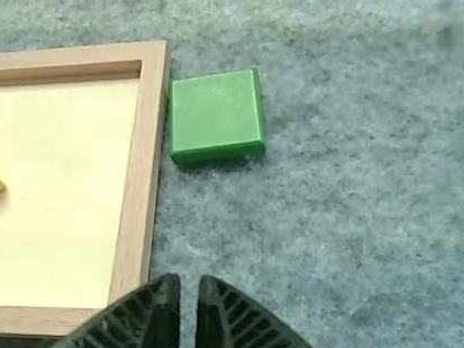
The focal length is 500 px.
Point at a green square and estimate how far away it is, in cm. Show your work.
Position in the image: (216, 110)
Opposite edges: (171, 122), (262, 110)
Apparent span = √((262 − 171)² + (122 − 110)²) = 92 px
True span ≈ 3.4 cm
Distance from the camera = focal length × true span ÷ apparent span = 500 × 3.4 ÷ 92 = 18.5 cm
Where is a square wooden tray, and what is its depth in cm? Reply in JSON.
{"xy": [57, 255], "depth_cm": 18.2}
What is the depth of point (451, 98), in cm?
18.3
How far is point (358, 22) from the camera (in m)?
0.204
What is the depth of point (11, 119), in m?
0.212
